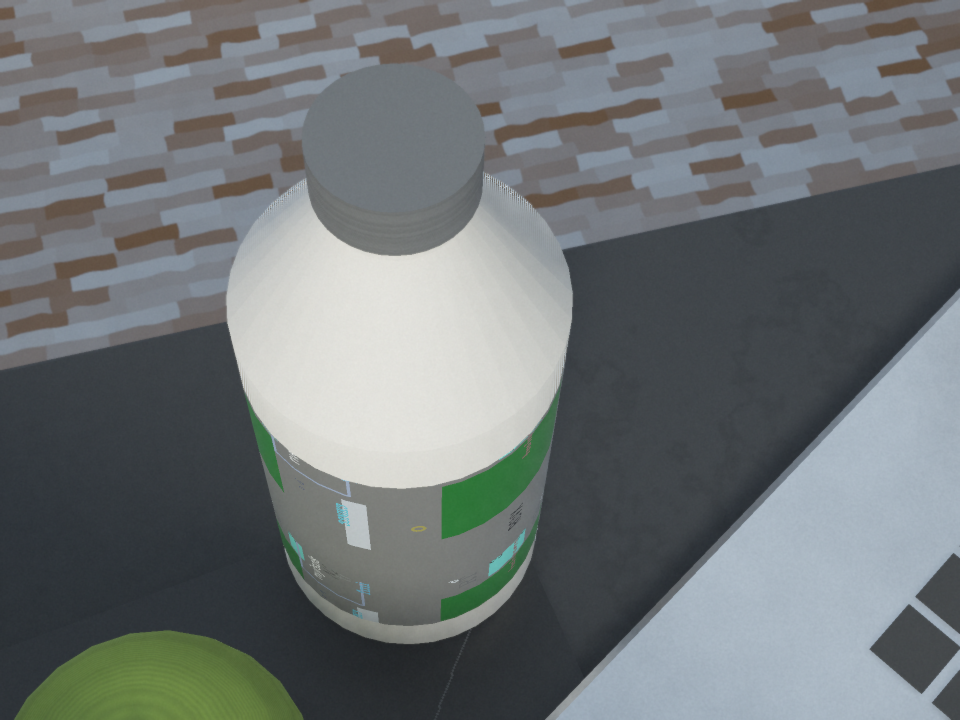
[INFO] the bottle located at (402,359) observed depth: 0.261 m
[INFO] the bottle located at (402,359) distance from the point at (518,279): 0.027 m
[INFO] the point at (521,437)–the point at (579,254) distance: 0.151 m
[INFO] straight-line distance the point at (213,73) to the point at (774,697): 1.006 m
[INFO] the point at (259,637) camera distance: 0.375 m
